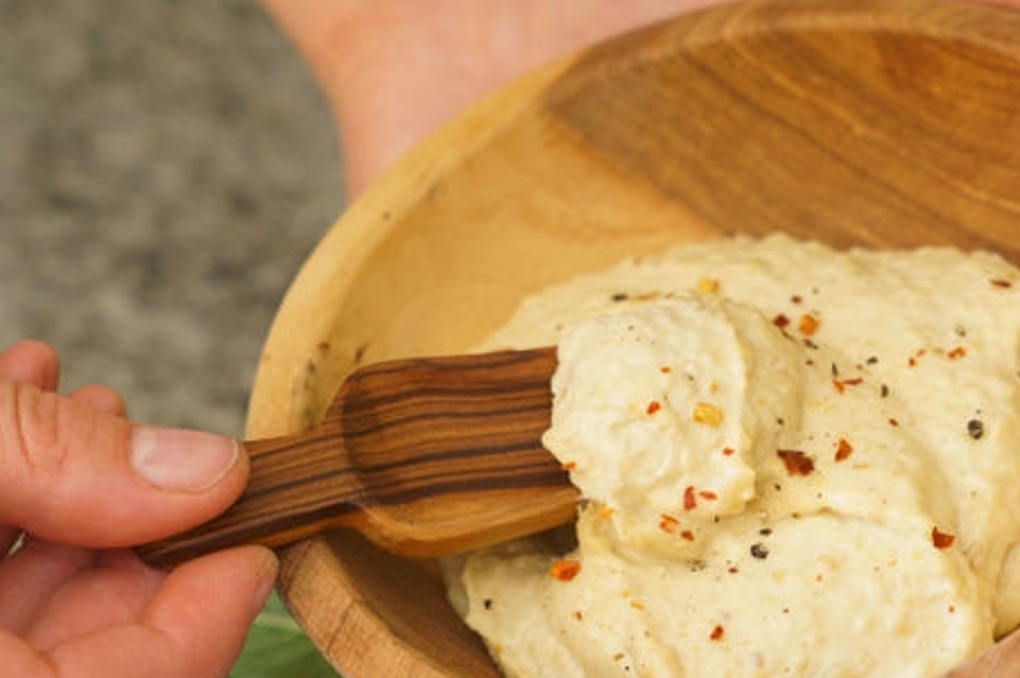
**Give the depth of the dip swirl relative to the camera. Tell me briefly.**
That's 498 mm.

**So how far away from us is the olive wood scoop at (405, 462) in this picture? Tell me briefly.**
494 mm, roughly.

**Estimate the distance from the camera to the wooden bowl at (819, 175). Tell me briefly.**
Its depth is about 556 mm.

